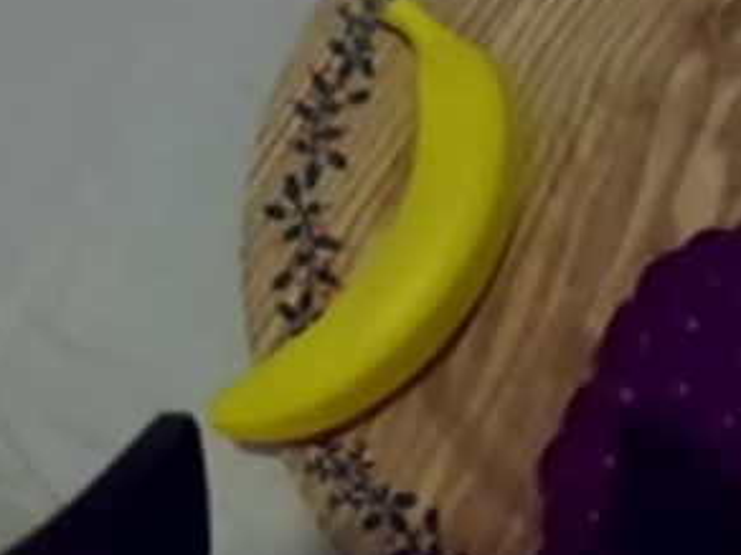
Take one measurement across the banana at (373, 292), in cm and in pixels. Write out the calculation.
True size ≈ 13.4 cm
Opposite edges: (312, 434), (478, 50)
Apparent size = √((478 − 312)² + (434 − 50)²) = 418 px
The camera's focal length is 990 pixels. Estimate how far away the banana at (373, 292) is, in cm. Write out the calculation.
Depth = focal length × true size ÷ apparent size = 990 × 13.4 ÷ 418 = 31.7 cm
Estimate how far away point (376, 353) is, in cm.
28.9
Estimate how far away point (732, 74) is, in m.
0.317
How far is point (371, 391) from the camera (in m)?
0.295
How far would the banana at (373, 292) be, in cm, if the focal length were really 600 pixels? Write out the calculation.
Depth = focal length × true size ÷ apparent size = 600 × 13.4 ÷ 418 = 19.2 cm
